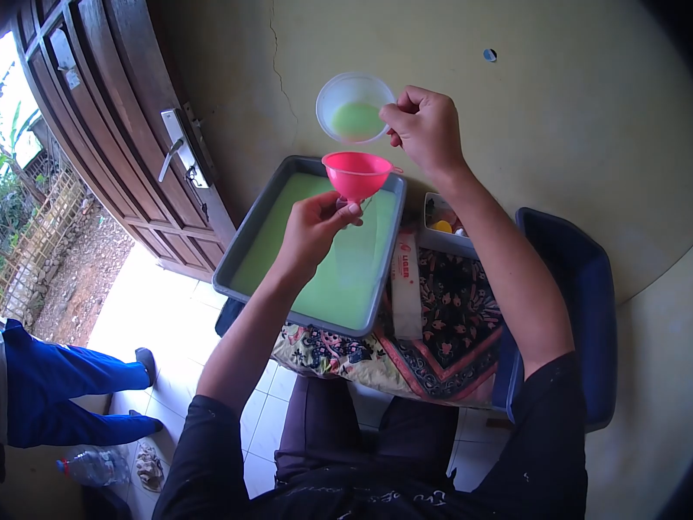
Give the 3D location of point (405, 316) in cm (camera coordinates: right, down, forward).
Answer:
(12.4, 11.8, 53.8)

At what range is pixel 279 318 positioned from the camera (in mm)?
328

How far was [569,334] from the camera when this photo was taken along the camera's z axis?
0.715 feet

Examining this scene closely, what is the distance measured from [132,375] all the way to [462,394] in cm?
122.5

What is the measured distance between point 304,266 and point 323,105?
7.45 inches

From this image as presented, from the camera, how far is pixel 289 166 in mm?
613

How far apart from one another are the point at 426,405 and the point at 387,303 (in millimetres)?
394

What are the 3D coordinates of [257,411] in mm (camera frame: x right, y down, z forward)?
(-388, 667, 990)

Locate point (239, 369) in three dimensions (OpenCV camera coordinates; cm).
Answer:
(-13.6, 14.0, 30.0)

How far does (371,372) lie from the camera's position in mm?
486

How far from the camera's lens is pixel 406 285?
56.8 cm

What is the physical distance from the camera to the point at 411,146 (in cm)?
24.5

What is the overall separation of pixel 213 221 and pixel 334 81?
64.6 cm

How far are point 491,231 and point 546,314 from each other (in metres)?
0.112

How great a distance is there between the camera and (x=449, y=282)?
595mm

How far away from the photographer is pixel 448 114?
0.732 feet

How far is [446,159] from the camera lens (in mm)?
234

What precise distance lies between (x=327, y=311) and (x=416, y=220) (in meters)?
0.365
